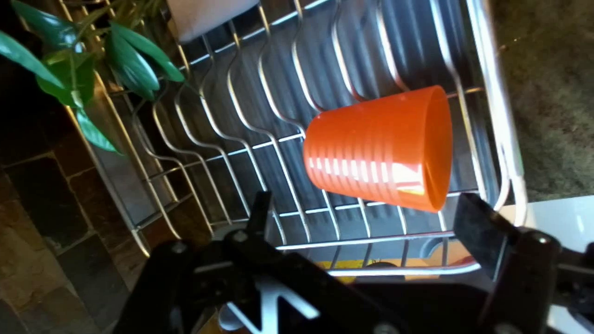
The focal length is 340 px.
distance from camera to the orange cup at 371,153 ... 197mm
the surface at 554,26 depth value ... 237mm
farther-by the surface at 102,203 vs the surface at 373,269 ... 176mm
